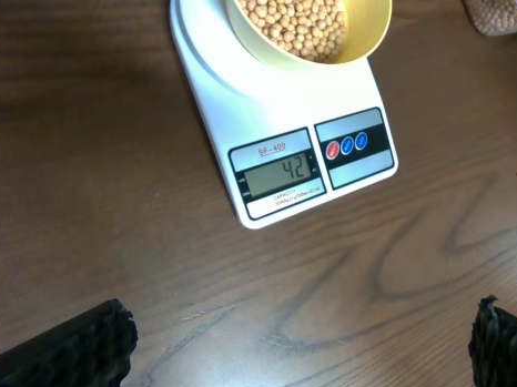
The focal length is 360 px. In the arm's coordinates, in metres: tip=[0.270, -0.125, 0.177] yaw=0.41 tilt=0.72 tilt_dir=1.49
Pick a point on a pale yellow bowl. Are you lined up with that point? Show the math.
Pale yellow bowl: pixel (363, 22)
Spot straight below the gripper: (207, 282)
Error right in the image ≈ 0.094 m
Error up in the image ≈ 0.192 m
Image right, in the arm's axes = (cos(yaw), sin(yaw)) = (cos(0.41), sin(0.41)) = (0.917, 0.399)
Image up, in the arm's axes = (-sin(yaw), cos(yaw)) = (-0.399, 0.917)
Move = error right × image right + error up × image up = 0.094 × (0.917, 0.399) + 0.192 × (-0.399, 0.917) = (0.010, 0.214) m
Goal = tip + move = (0.270, -0.125) + (0.010, 0.214) = (0.280, 0.089) m
Distance to move = √(0.010² + 0.214²) = 0.214 m
Lined up (within 0.02 m)? 0.214 ≥ 0.02, so no
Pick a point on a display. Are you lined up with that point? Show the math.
Display: pixel (286, 171)
Spot straight below the gripper: (207, 282)
Error right in the image ≈ 0.052 m
Error up in the image ≈ 0.084 m
Image right, in the arm's axes = (cos(yaw), sin(yaw)) = (cos(0.41), sin(0.41)) = (0.917, 0.399)
Image up, in the arm's axes = (-sin(yaw), cos(yaw)) = (-0.399, 0.917)
Move = error right × image right + error up × image up = 0.052 × (0.917, 0.399) + 0.084 × (-0.399, 0.917) = (0.014, 0.098) m
Goal = tip + move = (0.270, -0.125) + (0.014, 0.098) = (0.284, -0.027) m
Distance to move = √(0.014² + 0.098²) = 0.099 m
Lined up (within 0.02 m)? 0.099 ≥ 0.02, so no
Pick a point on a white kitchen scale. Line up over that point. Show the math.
White kitchen scale: pixel (296, 123)
Spot straight below the gripper: (207, 282)
Error right in the image ≈ 0.058 m
Error up in the image ≈ 0.122 m
Image right, in the arm's axes = (cos(yaw), sin(yaw)) = (cos(0.41), sin(0.41)) = (0.917, 0.399)
Image up, in the arm's axes = (-sin(yaw), cos(yaw)) = (-0.399, 0.917)
Move = error right × image right + error up × image up = 0.058 × (0.917, 0.399) + 0.122 × (-0.399, 0.917) = (0.005, 0.135) m
Goal = tip + move = (0.270, -0.125) + (0.005, 0.135) = (0.275, 0.010) m
Distance to move = √(0.005² + 0.135²) = 0.135 m
Lined up already (within 0.02 m)? 0.135 ≥ 0.02, so no
